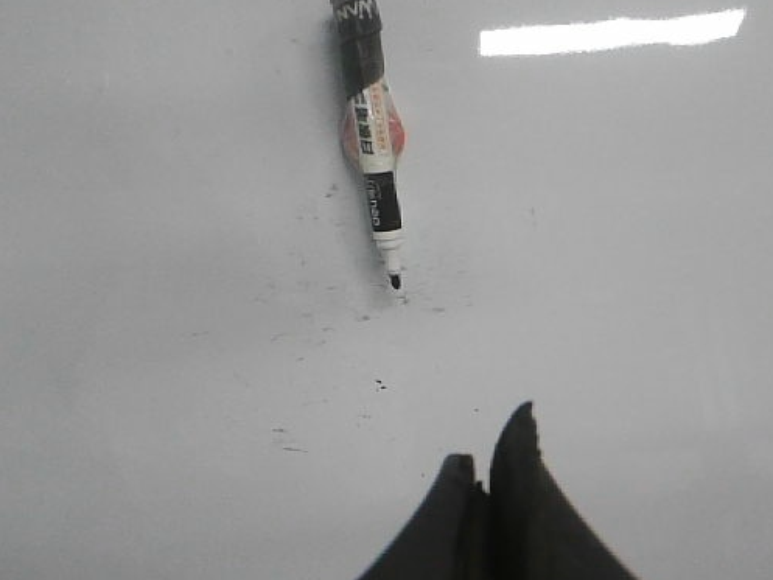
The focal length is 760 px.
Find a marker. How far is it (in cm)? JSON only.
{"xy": [375, 131], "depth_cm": 35.0}
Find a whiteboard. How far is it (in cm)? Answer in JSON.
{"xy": [714, 251], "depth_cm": 40.7}
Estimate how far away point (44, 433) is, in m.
0.41
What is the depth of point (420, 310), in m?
0.41
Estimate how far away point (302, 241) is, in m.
0.39
